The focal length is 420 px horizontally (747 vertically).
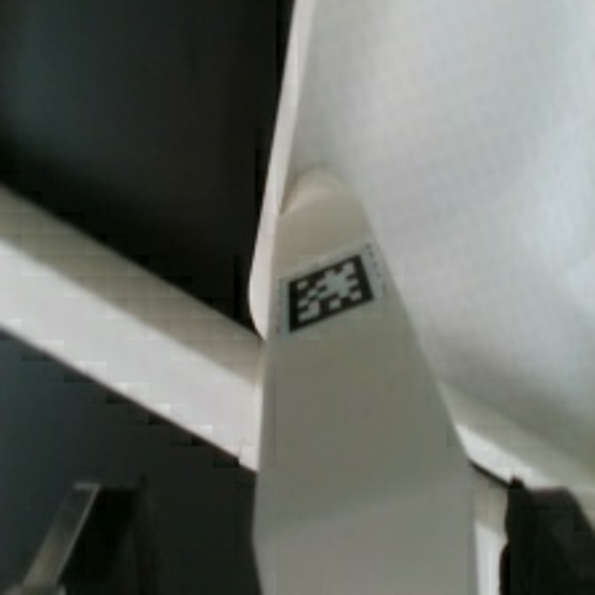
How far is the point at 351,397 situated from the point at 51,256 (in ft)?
0.47

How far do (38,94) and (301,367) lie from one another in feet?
0.51

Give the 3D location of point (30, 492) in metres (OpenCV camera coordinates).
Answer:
(-0.137, 0.057, 0.212)

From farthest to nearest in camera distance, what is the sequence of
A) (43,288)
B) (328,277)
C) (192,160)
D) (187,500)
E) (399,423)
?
1. (187,500)
2. (192,160)
3. (43,288)
4. (328,277)
5. (399,423)

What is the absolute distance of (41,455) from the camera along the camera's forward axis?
20.8 cm

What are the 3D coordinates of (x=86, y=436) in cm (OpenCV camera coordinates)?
(-10.5, 4.0, 20.6)

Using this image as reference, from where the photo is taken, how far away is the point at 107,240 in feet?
0.62

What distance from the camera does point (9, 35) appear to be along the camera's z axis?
6.79 inches

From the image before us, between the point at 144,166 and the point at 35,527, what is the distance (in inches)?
4.89

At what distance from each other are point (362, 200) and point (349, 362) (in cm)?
11.1

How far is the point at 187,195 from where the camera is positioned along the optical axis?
185 millimetres

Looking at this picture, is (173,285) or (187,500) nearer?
(173,285)

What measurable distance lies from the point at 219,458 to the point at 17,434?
0.323 ft

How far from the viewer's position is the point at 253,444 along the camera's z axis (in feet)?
0.57

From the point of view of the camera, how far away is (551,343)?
0.651 feet

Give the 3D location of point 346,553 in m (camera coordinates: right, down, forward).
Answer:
(0.006, 0.021, 0.060)

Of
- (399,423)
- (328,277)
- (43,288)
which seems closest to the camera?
(399,423)

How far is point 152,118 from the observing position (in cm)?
17.9

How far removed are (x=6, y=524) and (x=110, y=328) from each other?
0.361ft

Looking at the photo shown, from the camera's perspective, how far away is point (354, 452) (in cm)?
6.4

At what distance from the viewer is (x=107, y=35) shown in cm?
17.3

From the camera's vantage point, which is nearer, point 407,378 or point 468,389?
point 407,378
